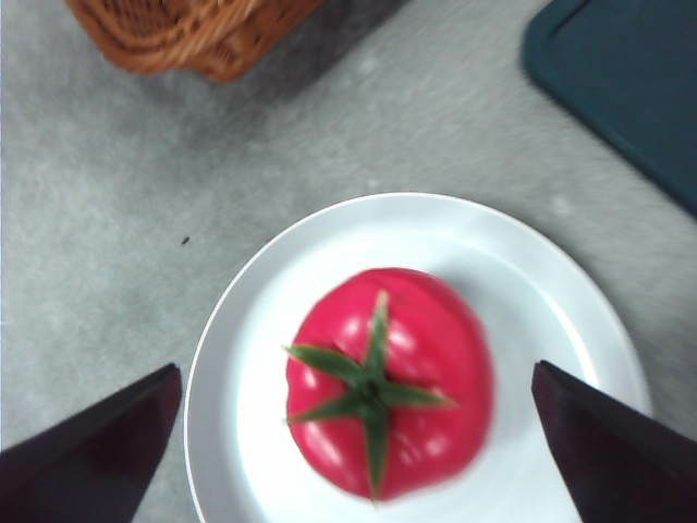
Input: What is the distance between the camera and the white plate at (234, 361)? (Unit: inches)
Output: Around 9.1 in.
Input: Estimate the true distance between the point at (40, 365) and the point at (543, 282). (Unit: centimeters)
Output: Around 25.8 cm.
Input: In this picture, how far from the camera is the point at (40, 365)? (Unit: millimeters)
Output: Around 264 mm.
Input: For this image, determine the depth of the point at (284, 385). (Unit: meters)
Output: Around 0.226 m.
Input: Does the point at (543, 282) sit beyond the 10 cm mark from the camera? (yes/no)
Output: Yes.
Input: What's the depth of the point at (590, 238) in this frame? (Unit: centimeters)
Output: Around 21.6 cm.
